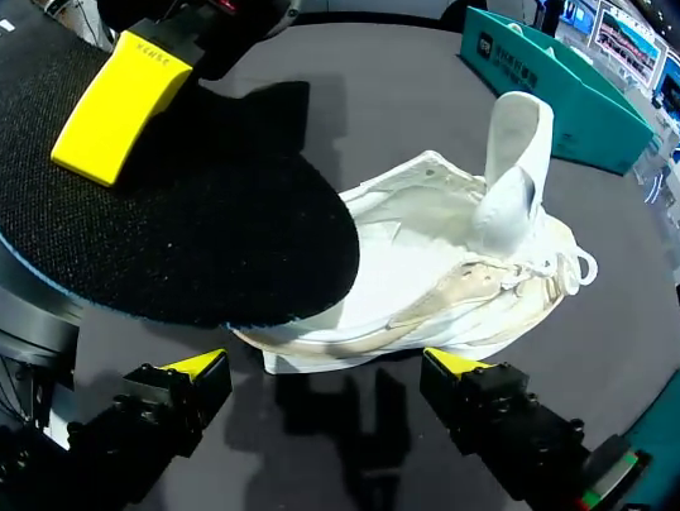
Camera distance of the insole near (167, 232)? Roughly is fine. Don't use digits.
two inches
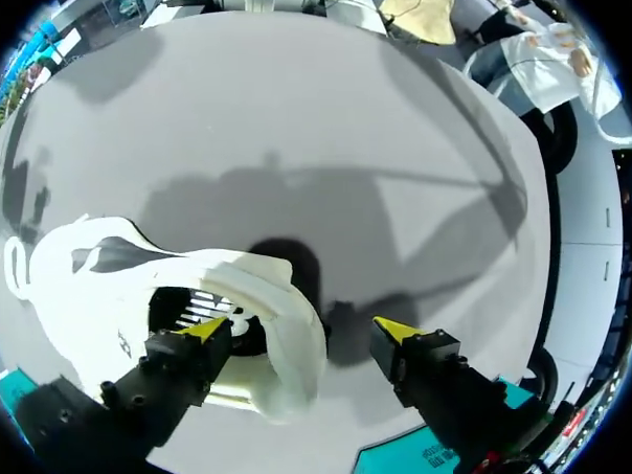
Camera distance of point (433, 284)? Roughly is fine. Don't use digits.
nine inches
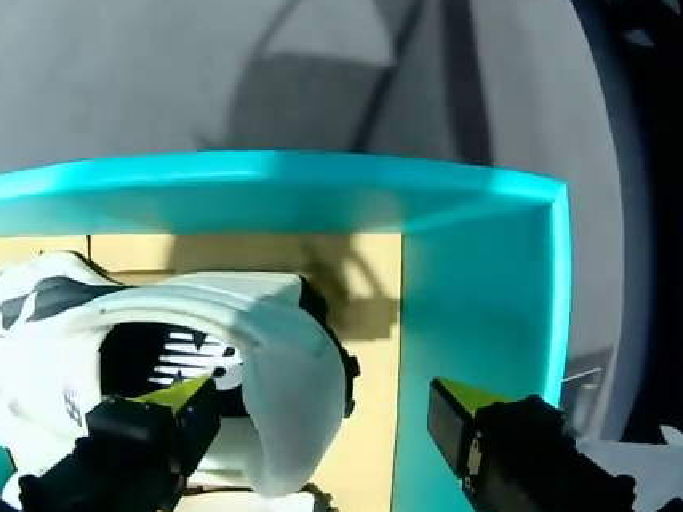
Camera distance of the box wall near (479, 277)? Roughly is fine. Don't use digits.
five inches
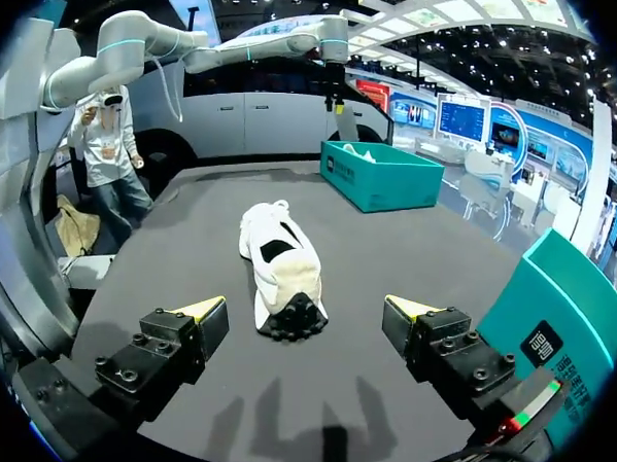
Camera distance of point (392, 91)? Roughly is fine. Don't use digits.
one hundred ninety-two inches
